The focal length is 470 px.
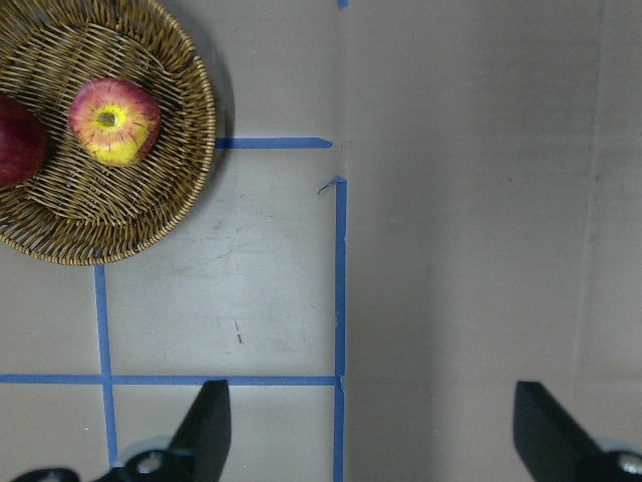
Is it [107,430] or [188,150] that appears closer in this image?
[188,150]

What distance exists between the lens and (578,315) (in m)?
0.46

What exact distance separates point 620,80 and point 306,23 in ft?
0.95

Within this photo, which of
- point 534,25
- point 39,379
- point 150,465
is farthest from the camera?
point 39,379

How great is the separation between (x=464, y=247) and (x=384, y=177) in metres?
0.10

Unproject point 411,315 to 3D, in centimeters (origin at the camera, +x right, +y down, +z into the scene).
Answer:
(8.1, 7.4, 46.3)

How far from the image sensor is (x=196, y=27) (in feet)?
1.38

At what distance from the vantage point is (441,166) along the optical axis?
0.44m

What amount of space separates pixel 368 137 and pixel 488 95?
0.376 feet

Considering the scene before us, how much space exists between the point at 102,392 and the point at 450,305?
1.191 feet

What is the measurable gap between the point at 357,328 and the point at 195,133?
24.0 centimetres

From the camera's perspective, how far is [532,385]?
0.13m

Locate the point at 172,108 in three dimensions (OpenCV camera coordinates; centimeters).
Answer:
(-14.4, -12.0, 42.7)

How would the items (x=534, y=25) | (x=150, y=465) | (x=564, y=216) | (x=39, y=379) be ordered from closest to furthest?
(x=150, y=465)
(x=534, y=25)
(x=564, y=216)
(x=39, y=379)

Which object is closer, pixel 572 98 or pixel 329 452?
pixel 572 98

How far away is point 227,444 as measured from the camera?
0.436 ft

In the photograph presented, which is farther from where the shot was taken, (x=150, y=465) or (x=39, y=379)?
(x=39, y=379)

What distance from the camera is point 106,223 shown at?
43.9cm

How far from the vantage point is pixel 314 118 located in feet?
1.42

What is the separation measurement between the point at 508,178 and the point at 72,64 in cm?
41.1

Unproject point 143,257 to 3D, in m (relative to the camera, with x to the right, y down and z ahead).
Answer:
(-0.180, 0.016, 0.454)

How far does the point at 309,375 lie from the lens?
47.4 cm

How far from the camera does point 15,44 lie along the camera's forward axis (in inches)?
16.23
